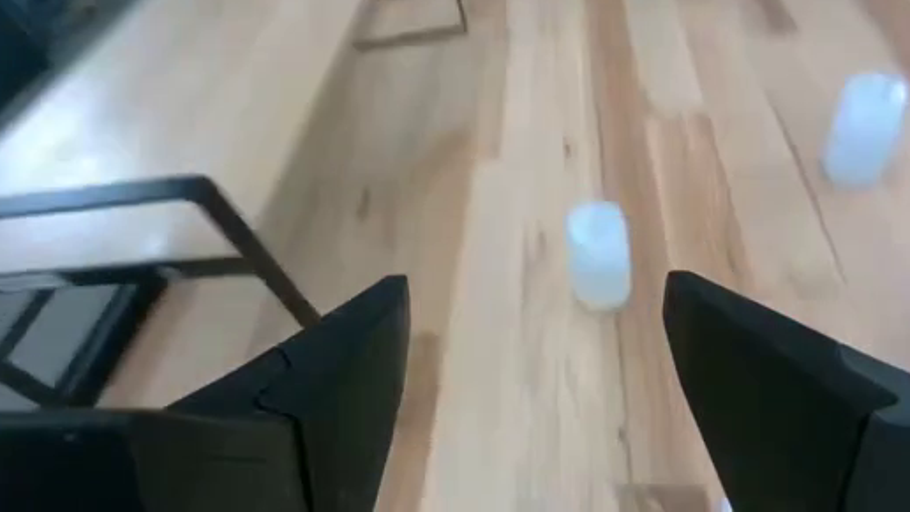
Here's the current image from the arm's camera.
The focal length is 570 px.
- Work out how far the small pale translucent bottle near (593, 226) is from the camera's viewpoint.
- That's 289 mm.
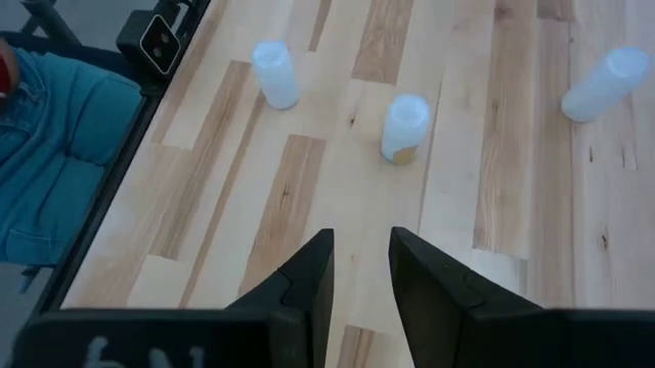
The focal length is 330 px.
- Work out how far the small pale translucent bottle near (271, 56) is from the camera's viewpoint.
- That's 278 mm.
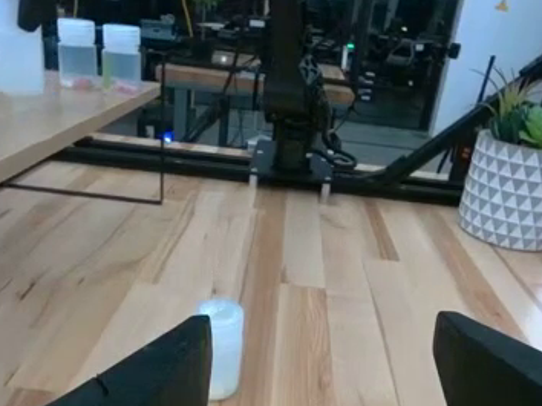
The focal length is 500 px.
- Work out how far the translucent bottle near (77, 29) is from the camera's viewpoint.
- That's 425 mm.
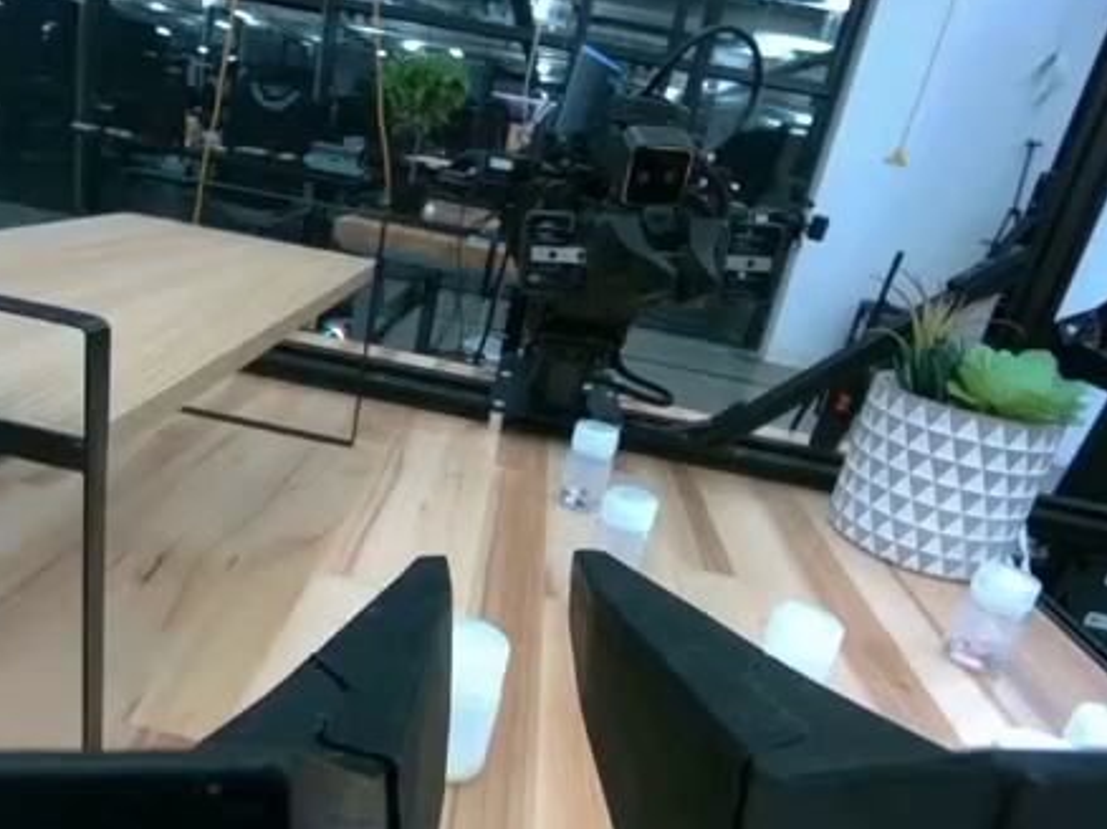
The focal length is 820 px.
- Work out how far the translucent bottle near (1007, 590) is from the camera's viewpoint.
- That's 472 mm.
